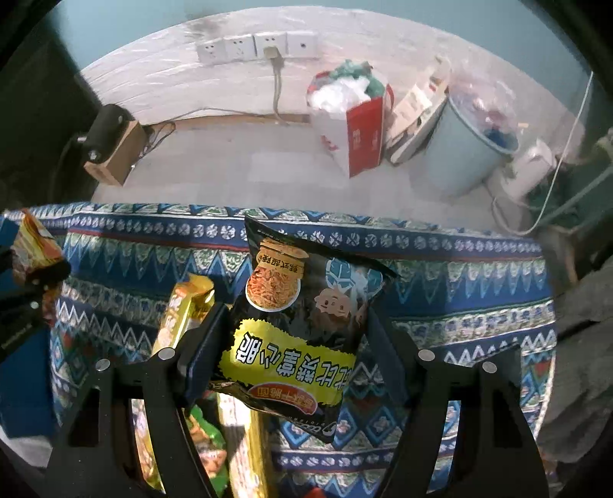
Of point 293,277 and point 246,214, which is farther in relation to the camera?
point 246,214

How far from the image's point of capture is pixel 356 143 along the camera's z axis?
514 mm

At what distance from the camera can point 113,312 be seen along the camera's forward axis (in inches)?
7.19

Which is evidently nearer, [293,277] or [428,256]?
[293,277]

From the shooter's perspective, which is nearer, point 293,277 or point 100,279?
point 293,277

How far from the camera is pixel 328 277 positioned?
0.10 m

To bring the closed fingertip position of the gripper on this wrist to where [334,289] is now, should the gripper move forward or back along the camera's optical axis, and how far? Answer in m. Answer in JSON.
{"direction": "back", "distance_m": 0.028}

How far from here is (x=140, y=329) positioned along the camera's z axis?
18.2cm

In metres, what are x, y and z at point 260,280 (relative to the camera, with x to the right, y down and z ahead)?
(-0.015, 0.014, 0.099)

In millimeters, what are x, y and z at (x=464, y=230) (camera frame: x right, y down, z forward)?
(163, -17, 188)

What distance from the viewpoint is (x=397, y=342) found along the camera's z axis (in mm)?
79

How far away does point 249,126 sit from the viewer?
72.8 centimetres

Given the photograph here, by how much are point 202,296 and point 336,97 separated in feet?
1.57

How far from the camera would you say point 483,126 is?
0.36m

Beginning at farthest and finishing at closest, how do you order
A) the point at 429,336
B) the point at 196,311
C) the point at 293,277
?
1. the point at 429,336
2. the point at 196,311
3. the point at 293,277

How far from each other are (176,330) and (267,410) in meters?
0.10

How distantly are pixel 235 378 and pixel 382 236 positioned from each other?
0.497 feet

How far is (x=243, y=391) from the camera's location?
0.08 m

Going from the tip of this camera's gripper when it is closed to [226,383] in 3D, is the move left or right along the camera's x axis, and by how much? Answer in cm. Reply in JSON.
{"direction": "left", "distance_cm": 3.1}

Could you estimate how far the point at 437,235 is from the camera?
0.18m

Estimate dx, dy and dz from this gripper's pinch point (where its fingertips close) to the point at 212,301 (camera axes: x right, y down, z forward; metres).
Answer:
(-0.064, 0.004, 0.037)

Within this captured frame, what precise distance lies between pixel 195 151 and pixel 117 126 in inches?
14.14

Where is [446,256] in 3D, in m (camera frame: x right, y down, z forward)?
(0.131, 0.007, 0.178)

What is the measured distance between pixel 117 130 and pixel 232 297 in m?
0.88

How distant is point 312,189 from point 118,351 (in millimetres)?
592

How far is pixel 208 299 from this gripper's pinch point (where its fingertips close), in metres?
0.07

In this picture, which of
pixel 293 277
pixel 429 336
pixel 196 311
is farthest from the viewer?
pixel 429 336
